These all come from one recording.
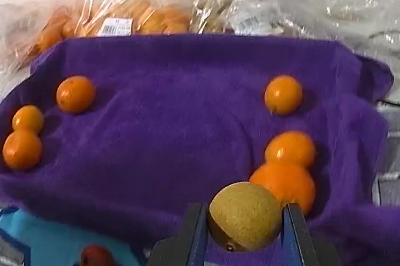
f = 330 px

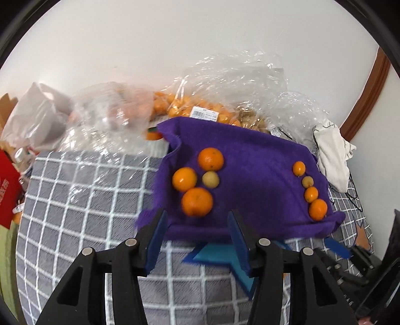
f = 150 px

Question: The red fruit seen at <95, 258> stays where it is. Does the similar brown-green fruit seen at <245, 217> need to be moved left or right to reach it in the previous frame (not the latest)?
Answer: Left.

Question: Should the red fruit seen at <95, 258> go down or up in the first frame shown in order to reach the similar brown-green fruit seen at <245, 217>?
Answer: Up.

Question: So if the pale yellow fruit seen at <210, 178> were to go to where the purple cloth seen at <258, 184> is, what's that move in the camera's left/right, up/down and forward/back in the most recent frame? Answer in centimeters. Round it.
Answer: Right 9 centimetres; down 1 centimetre; forward 3 centimetres.

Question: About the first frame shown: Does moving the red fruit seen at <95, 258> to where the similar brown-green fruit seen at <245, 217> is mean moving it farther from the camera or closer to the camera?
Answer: Closer.

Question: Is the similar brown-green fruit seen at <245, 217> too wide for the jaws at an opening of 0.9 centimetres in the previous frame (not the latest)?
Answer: Yes.

